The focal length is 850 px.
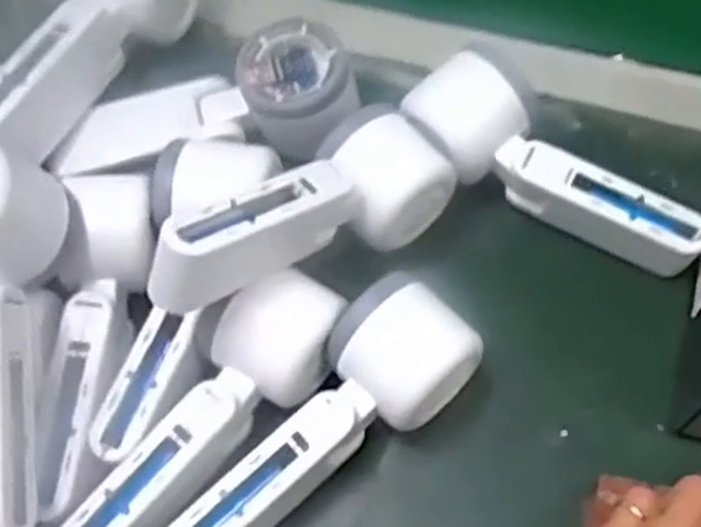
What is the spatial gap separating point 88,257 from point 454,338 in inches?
6.85

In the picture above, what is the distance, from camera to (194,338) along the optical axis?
15.75 inches

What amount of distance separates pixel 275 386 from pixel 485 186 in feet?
0.524

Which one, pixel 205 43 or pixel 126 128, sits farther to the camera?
pixel 205 43

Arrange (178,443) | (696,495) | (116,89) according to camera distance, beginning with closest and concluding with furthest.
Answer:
(696,495) < (178,443) < (116,89)

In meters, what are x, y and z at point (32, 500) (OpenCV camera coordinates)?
(-0.129, 0.098, 0.359)

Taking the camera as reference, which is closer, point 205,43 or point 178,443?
point 178,443

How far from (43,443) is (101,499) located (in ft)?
0.120

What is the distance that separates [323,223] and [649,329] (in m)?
0.172

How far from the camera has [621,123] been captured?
466mm

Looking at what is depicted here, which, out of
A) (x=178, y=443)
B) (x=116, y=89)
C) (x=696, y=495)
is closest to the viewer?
(x=696, y=495)

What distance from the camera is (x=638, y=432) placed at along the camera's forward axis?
400 mm

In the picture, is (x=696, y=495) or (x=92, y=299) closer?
(x=696, y=495)

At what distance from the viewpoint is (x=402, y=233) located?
0.425 meters

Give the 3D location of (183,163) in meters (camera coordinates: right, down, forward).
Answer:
(-0.079, -0.047, 0.422)

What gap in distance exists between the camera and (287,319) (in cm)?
40.0

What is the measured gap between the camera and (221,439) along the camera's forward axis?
385mm

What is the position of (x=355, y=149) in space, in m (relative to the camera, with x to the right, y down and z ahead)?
(0.004, -0.056, 0.424)

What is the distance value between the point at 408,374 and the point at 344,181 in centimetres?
9.6

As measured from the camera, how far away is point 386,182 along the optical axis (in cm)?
41.9

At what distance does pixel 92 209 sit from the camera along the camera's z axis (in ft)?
1.353

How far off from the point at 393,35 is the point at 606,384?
246mm

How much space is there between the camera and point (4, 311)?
36.1 centimetres
